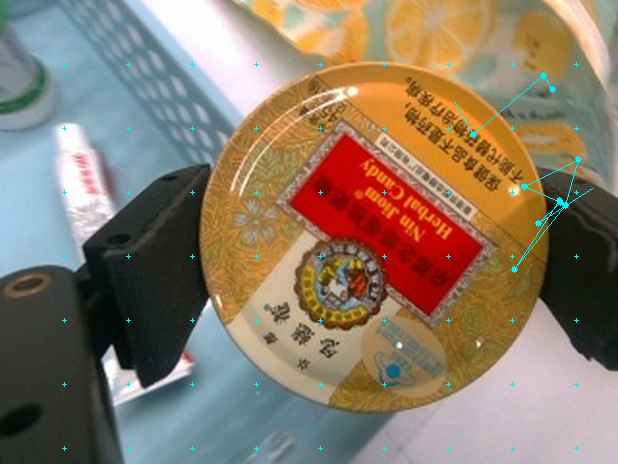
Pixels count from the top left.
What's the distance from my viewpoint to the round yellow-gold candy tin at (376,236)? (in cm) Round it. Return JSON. {"estimate_cm": 7}
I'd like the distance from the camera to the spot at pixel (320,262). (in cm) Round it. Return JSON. {"estimate_cm": 7}
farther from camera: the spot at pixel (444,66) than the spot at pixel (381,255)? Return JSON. {"estimate": true}
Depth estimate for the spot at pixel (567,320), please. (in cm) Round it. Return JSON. {"estimate_cm": 7}
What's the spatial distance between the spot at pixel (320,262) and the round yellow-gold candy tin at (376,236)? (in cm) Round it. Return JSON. {"estimate_cm": 1}
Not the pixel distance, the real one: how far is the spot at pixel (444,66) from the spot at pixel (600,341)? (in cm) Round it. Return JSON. {"estimate_cm": 17}
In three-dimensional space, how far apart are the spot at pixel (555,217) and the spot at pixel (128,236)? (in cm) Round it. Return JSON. {"estimate_cm": 7}
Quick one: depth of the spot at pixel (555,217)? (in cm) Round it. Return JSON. {"estimate_cm": 7}
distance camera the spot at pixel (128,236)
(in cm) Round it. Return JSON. {"estimate_cm": 6}
